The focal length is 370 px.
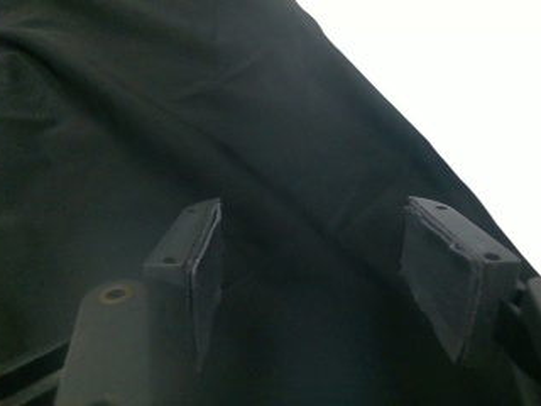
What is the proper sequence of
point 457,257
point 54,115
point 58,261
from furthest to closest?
point 54,115 → point 58,261 → point 457,257

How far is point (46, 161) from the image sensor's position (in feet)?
0.625

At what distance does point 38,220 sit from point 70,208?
1.5 centimetres

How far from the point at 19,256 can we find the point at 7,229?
0.054 ft

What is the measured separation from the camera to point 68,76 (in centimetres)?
21.6

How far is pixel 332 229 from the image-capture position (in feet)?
0.527

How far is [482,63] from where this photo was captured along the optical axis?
183 mm

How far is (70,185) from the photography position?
18.4cm

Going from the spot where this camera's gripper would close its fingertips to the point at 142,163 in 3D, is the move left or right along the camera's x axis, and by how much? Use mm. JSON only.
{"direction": "left", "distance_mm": 76}

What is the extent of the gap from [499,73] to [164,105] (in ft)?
0.565

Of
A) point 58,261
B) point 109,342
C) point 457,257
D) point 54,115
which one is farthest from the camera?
point 54,115

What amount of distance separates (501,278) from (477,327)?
1.1cm

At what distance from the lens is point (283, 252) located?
160mm

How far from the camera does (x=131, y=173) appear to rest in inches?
7.26

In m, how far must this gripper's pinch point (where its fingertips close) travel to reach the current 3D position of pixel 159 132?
0.114

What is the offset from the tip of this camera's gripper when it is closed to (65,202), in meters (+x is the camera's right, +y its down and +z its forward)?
(-0.111, -0.009, 0.068)

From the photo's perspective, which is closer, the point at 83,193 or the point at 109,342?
the point at 109,342

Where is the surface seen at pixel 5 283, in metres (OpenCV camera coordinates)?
(-0.114, 0.035, 0.159)

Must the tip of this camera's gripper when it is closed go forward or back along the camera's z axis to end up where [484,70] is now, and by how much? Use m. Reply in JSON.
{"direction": "forward", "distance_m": 0.068}

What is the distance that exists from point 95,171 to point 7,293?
0.066 m

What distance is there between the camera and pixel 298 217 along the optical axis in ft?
0.543

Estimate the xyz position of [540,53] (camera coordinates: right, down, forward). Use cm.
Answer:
(13.7, -7.6, 18.2)

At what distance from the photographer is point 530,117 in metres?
0.163

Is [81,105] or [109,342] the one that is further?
[81,105]

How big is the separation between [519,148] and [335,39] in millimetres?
109

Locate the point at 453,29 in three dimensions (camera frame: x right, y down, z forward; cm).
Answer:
(10.1, -9.5, 19.7)
